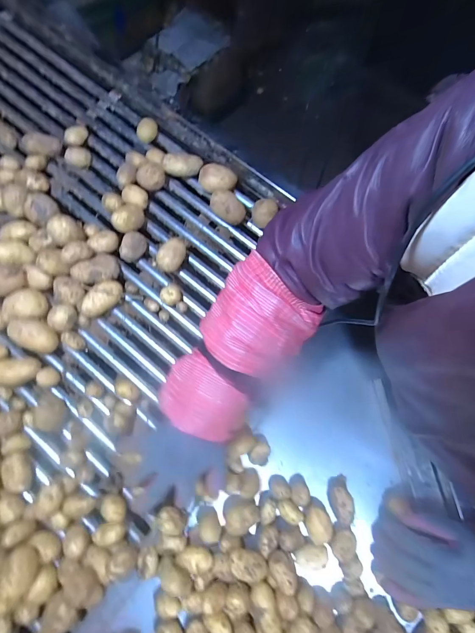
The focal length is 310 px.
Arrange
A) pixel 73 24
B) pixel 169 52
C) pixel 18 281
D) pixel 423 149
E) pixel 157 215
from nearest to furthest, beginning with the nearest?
1. pixel 423 149
2. pixel 18 281
3. pixel 157 215
4. pixel 73 24
5. pixel 169 52

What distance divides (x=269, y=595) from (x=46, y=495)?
1.031 ft

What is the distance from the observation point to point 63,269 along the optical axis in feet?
1.603

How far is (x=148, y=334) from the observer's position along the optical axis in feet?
1.679

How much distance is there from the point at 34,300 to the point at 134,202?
0.764 ft

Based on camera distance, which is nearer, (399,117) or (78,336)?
(78,336)

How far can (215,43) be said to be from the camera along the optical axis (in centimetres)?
136.2

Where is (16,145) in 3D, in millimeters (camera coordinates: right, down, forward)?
(-419, -324, 579)

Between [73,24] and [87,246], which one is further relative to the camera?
[73,24]

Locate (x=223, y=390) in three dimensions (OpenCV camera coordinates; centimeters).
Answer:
(-1.6, 8.4, 34.9)

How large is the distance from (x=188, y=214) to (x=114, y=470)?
444 mm

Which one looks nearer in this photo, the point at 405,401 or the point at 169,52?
the point at 405,401

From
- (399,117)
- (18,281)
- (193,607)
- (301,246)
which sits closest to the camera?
(301,246)

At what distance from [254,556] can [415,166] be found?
464mm

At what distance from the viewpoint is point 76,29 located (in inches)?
39.42

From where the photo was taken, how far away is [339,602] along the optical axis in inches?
15.82

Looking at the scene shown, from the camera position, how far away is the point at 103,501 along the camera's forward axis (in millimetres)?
418

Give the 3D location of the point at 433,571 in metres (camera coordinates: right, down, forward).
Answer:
(0.234, 0.305, 0.365)

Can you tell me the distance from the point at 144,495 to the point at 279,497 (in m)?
0.187

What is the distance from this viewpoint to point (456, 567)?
353 mm

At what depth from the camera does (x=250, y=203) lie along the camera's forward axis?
22.80 inches

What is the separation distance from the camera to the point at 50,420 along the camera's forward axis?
428 millimetres

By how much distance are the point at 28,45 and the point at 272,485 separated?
0.968m
